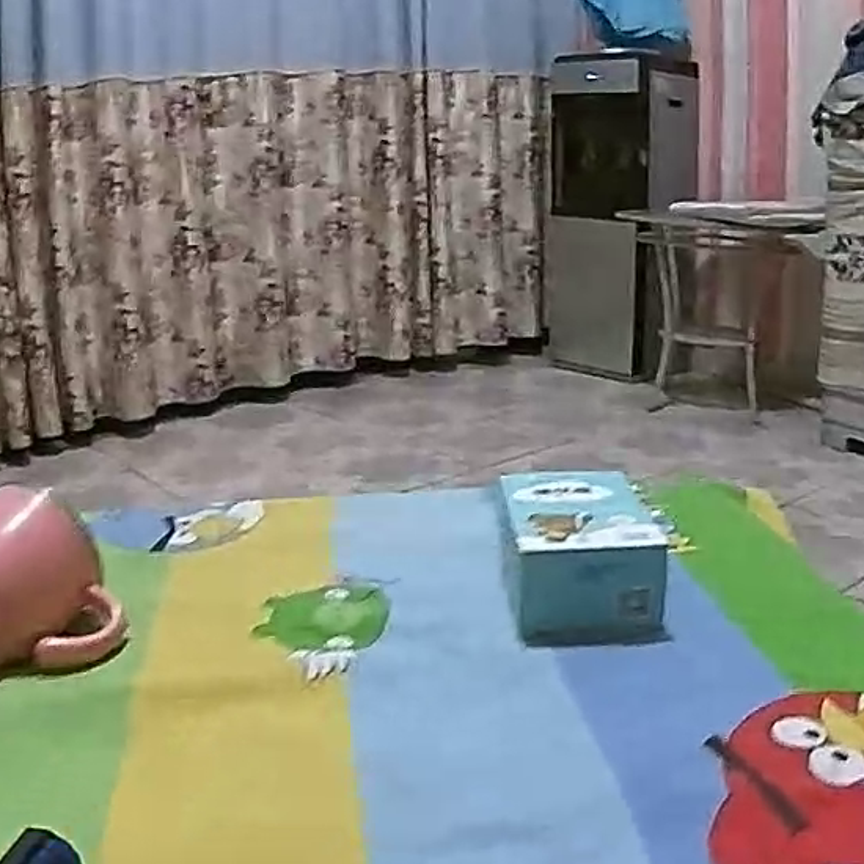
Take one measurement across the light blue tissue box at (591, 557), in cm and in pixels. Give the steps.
Real span ≈ 7.6 cm
Endpoints: (509, 561), (670, 554)
Span in the image = √((670 − 509)² + (561 − 554)²) = 161 px
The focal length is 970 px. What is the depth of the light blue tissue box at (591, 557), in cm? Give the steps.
Depth = focal length × real span / span in the image = 970 × 7.6 / 161 = 45.8 cm
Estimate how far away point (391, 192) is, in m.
2.793
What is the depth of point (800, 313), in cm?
259.7
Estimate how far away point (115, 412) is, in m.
2.492
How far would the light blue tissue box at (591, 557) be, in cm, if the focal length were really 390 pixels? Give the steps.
Depth = focal length × real span / span in the image = 390 × 7.6 / 161 = 18.4 cm
